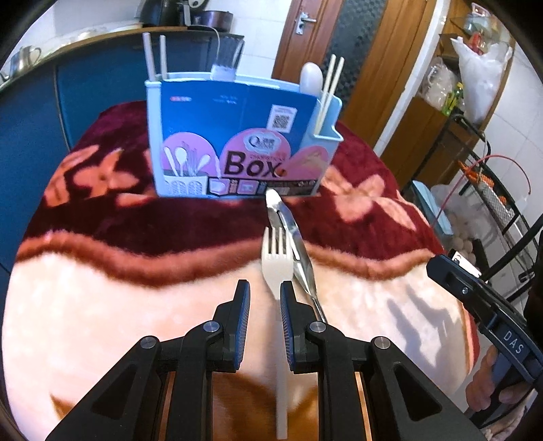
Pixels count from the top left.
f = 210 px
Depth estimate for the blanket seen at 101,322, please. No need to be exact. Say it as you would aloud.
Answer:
one hundred eight millimetres
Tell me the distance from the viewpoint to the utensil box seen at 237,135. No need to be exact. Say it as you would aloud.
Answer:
one hundred fifty-five millimetres
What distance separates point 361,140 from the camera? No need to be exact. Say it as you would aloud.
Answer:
three hundred ninety-eight millimetres
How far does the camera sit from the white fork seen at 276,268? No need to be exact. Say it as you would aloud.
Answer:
one hundred sixty-six millimetres
